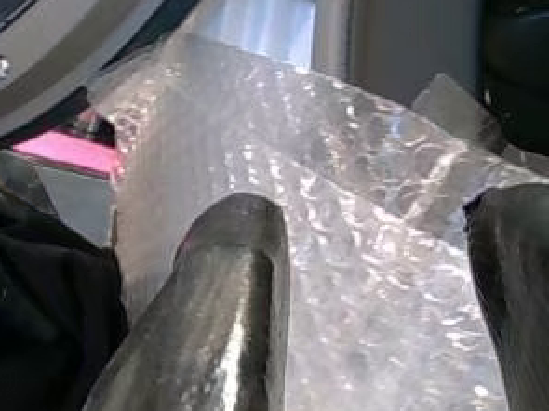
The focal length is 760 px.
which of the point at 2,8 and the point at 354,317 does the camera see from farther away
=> That would be the point at 2,8.
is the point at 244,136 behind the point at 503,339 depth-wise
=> yes
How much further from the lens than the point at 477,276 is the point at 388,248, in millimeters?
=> by 45mm
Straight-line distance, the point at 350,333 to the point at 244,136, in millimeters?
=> Around 105mm.
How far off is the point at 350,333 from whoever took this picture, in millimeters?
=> Looks like 149mm.
